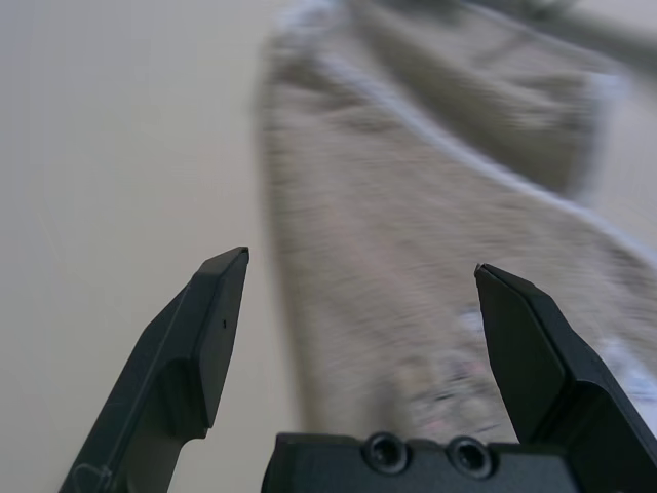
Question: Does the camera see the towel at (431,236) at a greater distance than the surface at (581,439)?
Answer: Yes

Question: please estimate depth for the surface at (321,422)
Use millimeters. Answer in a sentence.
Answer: The depth of the surface at (321,422) is 201 millimeters.

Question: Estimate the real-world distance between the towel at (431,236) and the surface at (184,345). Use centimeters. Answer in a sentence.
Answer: A string stretched from the towel at (431,236) to the surface at (184,345) would measure 18.6 centimeters.

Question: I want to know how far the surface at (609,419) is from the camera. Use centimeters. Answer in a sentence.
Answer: From the lens, the surface at (609,419) is about 7.4 centimeters away.

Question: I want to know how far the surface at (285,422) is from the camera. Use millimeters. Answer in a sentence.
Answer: The depth of the surface at (285,422) is 199 millimeters.

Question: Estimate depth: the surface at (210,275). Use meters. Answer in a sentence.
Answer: The distance between the lens and the surface at (210,275) is 0.102 meters.

